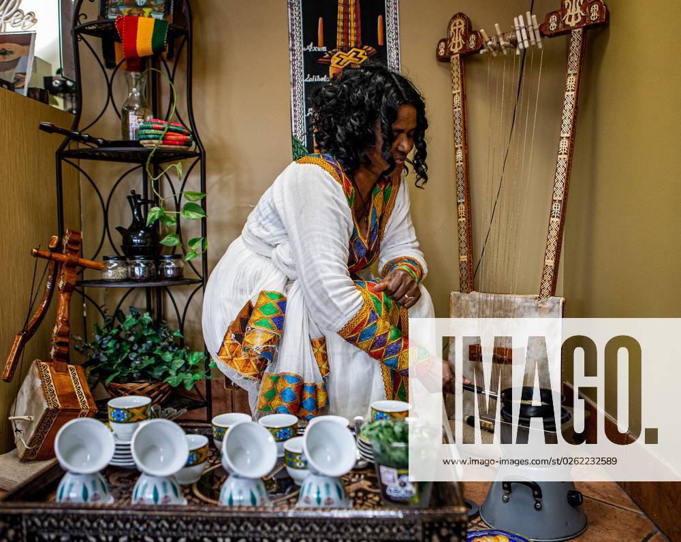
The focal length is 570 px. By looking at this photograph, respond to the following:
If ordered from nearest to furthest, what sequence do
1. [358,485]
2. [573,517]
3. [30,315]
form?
[358,485] < [573,517] < [30,315]

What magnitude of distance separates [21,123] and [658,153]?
2236 millimetres

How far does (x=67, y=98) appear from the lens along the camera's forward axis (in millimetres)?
2635

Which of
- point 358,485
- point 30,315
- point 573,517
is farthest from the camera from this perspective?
point 30,315

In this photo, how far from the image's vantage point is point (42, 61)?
8.50 feet

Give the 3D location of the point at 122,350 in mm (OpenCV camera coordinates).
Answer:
(-859, 312, 2248)

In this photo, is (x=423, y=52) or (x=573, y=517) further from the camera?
(x=423, y=52)

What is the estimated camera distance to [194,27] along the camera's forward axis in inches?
102

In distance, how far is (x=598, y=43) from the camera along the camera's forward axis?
217 cm

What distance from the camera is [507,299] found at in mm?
2293

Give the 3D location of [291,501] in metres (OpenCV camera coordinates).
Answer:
(-0.09, 0.42, 1.05)

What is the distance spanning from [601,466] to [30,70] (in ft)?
8.87

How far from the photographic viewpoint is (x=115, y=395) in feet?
7.16

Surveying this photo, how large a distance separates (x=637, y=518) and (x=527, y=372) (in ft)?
2.17

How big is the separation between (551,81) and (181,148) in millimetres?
1635

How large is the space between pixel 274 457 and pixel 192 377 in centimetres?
126

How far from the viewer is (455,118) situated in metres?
2.43

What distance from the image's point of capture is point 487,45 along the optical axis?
7.70ft

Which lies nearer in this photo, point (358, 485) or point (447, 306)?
point (358, 485)

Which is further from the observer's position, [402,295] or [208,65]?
[208,65]

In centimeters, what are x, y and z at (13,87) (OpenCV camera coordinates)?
(-130, -73, 228)

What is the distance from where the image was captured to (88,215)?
2.63 m

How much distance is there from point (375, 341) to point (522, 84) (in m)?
1.56
